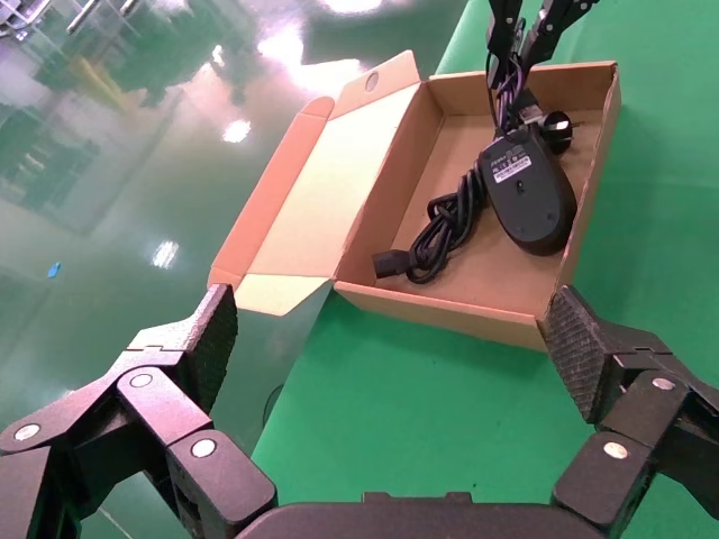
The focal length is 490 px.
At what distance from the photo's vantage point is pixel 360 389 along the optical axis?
43.3cm

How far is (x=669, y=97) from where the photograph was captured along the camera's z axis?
423 mm

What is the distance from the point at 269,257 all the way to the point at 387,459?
0.270 metres

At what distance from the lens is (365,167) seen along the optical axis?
54.0cm

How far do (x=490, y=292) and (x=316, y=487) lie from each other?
0.222 m

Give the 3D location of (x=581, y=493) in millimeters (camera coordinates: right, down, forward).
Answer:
(34, 35, 74)

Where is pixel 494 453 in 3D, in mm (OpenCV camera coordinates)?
(99, 135, 355)

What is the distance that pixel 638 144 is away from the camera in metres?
0.416

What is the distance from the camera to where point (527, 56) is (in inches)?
14.47

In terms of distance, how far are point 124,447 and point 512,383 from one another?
323mm

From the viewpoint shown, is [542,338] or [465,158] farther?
[465,158]

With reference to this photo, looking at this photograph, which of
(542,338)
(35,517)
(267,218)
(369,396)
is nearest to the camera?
(35,517)

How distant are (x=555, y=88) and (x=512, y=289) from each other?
196 mm

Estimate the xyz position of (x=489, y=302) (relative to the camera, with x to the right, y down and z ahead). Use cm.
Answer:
(11.0, 2.8, 41.4)

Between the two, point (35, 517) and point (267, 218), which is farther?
point (267, 218)

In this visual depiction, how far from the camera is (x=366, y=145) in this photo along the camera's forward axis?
55.2 cm

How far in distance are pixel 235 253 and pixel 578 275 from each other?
15.00 inches

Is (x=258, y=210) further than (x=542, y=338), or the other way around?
(x=258, y=210)

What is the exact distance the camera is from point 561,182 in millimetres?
373

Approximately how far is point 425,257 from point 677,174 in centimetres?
21.6

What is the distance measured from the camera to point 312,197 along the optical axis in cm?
57.4

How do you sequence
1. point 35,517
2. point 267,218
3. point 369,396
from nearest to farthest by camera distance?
point 35,517
point 369,396
point 267,218

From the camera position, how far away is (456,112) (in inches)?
20.91
